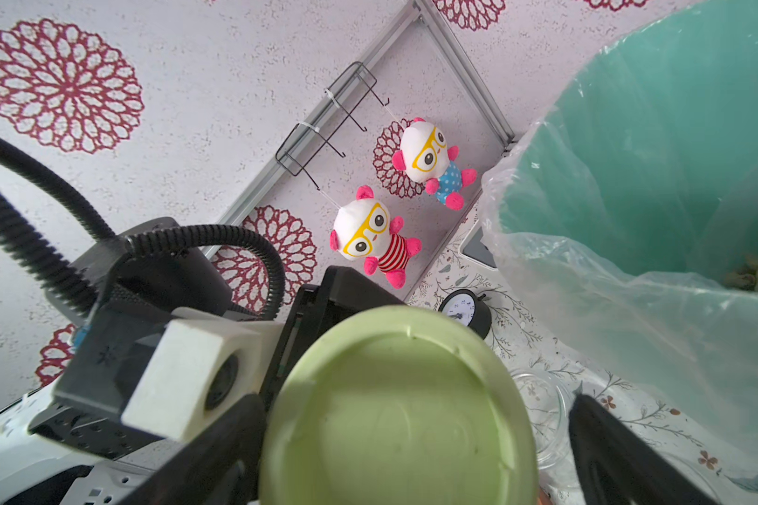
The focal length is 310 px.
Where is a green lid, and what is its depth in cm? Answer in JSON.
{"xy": [399, 421], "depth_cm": 8.9}
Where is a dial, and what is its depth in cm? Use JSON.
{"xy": [461, 301], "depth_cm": 53.4}
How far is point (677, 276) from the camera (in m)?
0.130
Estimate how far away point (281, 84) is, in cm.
59.1
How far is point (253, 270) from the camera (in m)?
0.630
